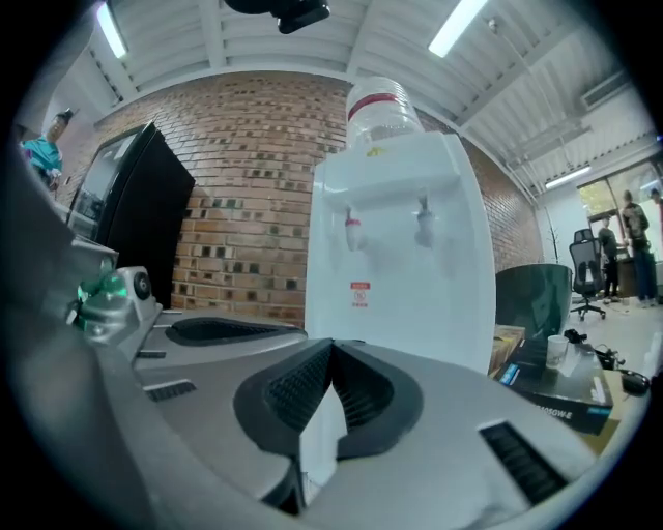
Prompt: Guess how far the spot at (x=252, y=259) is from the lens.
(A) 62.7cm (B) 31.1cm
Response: A

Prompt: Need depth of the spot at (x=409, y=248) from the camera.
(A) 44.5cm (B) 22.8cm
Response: B

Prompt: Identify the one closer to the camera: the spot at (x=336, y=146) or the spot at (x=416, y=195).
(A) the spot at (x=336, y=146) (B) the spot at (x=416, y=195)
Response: B

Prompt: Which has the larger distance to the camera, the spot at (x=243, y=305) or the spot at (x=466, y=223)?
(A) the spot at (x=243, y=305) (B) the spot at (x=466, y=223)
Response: A

